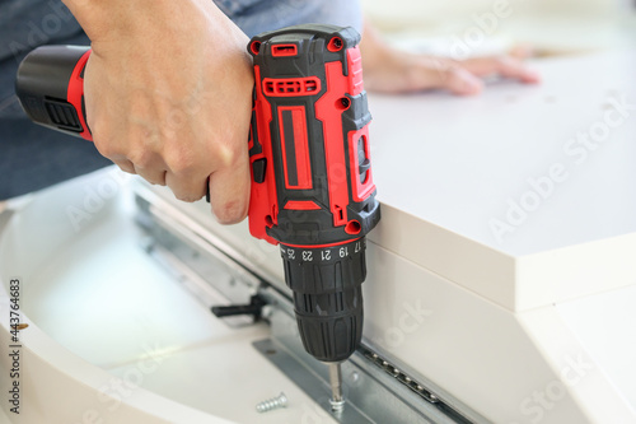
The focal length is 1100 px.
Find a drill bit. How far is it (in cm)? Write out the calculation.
Location: (336, 387)
Edge pixels: (333, 362), (337, 411)
Size in pixels = sqrt((337 - 333)**2 + (411 - 362)**2) = 49 px
True size ~ 2.7 cm
Depth = focal length * true size / size in pixels = 1100 * 2.7 / 49 = 60.6 cm
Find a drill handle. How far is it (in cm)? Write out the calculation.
Location: (55, 88)
Edge pixels: (45, 46), (66, 133)
Size in pixels = sqrt((66 - 45)**2 + (133 - 46)**2) = 89 px
True size ~ 5.1 cm
Depth = focal length * true size / size in pixels = 1100 * 5.1 / 89 = 63.0 cm
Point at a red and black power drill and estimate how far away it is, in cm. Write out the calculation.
Location: (284, 166)
Edge pixels: (40, 47), (364, 246)
Size in pixels = sqrt((364 - 40)**2 + (246 - 47)**2) = 380 px
True size ~ 18.6 cm
Depth = focal length * true size / size in pixels = 1100 * 18.6 / 380 = 53.8 cm
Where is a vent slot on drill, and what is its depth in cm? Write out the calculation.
Location: (291, 85)
Edge pixels: (263, 87), (319, 85)
Size in pixels = sqrt((319 - 263)**2 + (87 - 85)**2) = 56 px
True size ~ 2.7 cm
Depth = focal length * true size / size in pixels = 1100 * 2.7 / 56 = 53.0 cm
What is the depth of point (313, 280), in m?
0.544
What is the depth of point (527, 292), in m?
0.484
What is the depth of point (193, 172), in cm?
56.1
